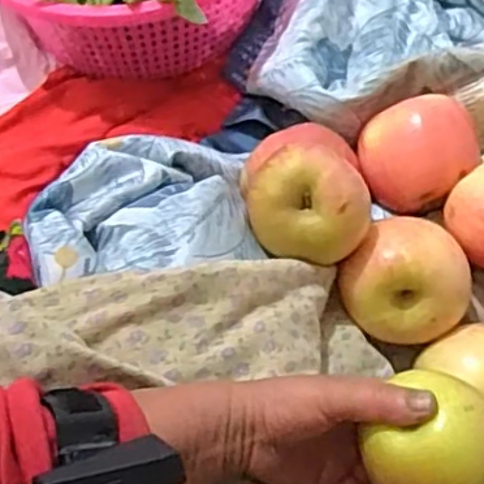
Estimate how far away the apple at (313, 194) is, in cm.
56.0
